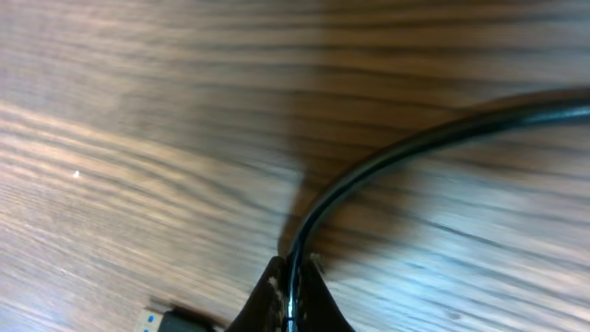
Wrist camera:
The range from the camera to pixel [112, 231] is 12.4 centimeters.
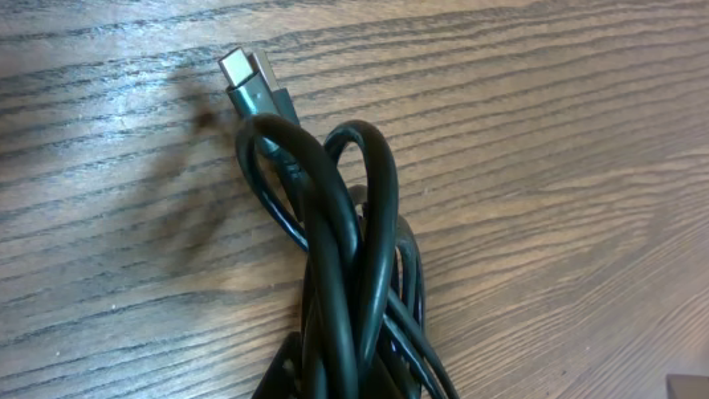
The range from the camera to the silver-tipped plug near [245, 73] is 13.4 centimeters.
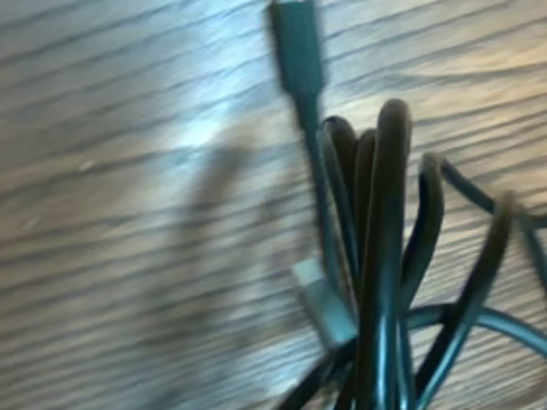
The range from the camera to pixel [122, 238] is 17.8 centimeters.
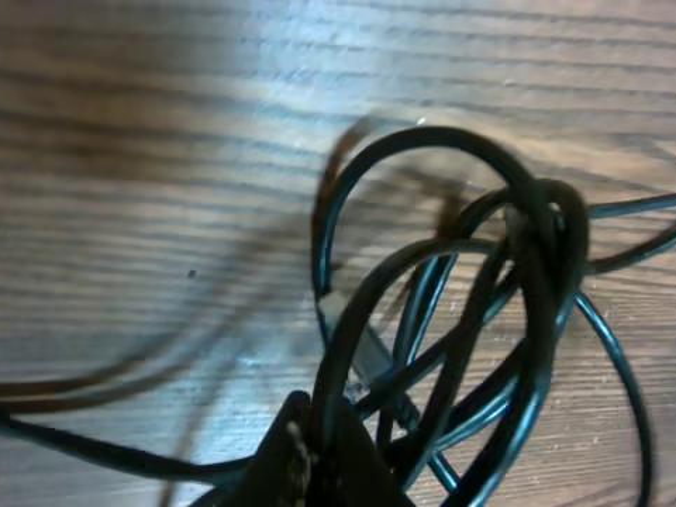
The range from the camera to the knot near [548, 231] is 10.7 centimeters.
